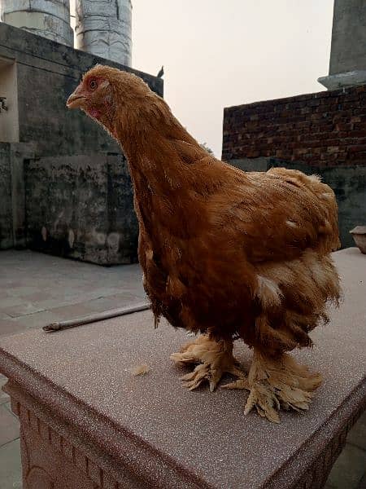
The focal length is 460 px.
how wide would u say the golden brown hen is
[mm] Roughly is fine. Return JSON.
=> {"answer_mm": 254}
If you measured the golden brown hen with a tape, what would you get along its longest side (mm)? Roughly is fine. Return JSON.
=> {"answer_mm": 480}
